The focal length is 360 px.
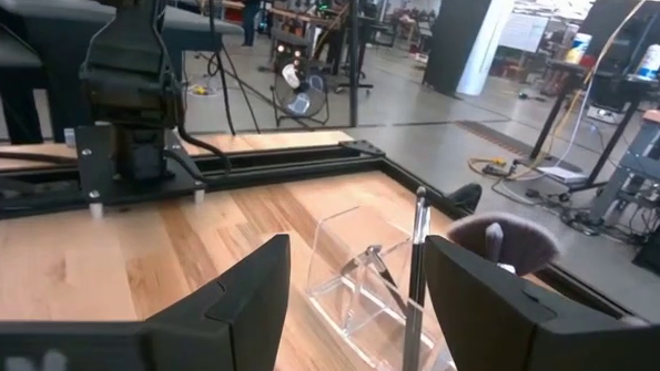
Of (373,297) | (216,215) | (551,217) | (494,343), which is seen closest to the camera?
(494,343)

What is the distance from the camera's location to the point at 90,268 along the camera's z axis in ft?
1.00

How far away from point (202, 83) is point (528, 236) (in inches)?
151.53

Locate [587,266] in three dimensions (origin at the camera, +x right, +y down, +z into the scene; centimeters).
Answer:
(147.6, 46.5, 207.0)

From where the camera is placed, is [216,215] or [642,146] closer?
[216,215]

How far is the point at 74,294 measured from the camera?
27.8 cm

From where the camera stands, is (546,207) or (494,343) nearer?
(494,343)

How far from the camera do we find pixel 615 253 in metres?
2.27

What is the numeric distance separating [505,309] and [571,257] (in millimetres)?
2516

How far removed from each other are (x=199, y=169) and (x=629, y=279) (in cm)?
248.7

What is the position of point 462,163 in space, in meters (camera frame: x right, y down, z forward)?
(1.137, -0.191, 3.118)

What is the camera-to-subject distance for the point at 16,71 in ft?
1.98

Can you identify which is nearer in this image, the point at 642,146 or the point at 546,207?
the point at 642,146

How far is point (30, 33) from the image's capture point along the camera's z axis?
0.61 meters

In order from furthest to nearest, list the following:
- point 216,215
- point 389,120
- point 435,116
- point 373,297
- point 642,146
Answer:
point 435,116, point 389,120, point 642,146, point 216,215, point 373,297

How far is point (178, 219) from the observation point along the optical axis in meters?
0.39

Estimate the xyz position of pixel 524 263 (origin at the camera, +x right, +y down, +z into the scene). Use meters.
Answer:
(0.133, 0.053, 0.247)

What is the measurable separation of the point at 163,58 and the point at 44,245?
20.5 cm

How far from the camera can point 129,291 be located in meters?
0.29

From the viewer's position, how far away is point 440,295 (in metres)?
0.09

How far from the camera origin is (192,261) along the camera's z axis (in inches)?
13.19

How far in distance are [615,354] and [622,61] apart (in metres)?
3.33

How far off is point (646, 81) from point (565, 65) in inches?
19.67
